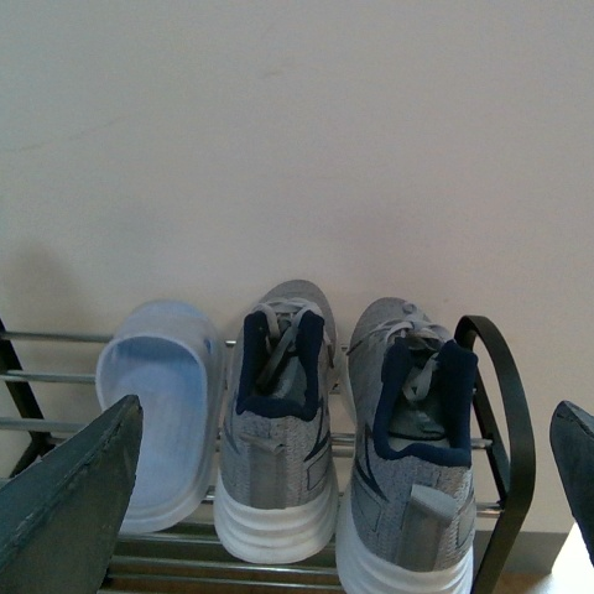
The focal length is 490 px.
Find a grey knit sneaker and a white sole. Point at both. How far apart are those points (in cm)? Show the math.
Grey knit sneaker: pixel (275, 507), depth ≈ 28.3 cm
White sole: pixel (288, 535), depth ≈ 28.5 cm
Difference across the image ≈ 1.9 cm
Depth difference = 28.5 − 28.3 = 0.2 cm
Straight-line distance = √(difference across the image² + depth difference²) = √(1.9² + 0.2²) = 1.9 cm
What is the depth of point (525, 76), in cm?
38.5
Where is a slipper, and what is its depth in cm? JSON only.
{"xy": [178, 339], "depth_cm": 36.8}
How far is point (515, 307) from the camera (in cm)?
49.8
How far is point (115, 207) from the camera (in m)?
0.458
